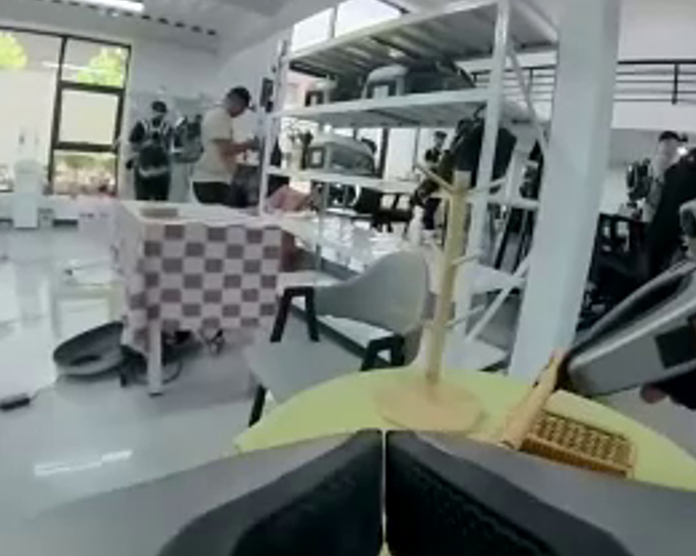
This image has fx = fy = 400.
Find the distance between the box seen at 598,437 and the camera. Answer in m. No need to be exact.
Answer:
0.4
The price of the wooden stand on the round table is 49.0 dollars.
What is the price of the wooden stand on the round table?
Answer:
The wooden stand's price is 49.0 dollars.
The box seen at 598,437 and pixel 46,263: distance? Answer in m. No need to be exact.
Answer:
4.1
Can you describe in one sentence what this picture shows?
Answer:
A gripper is held over a round yellow-green table with a wooden stand and a woven basket on it, in a bright workshop-like room with a grey chair, a checkered cloth, metal shelves and several people in the background.
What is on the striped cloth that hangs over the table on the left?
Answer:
The cloth hanging over that table is checkered, not striped.
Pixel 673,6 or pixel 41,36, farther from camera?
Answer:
pixel 673,6
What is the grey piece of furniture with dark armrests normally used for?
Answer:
Sitting on
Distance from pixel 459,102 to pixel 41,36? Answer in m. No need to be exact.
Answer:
5.3
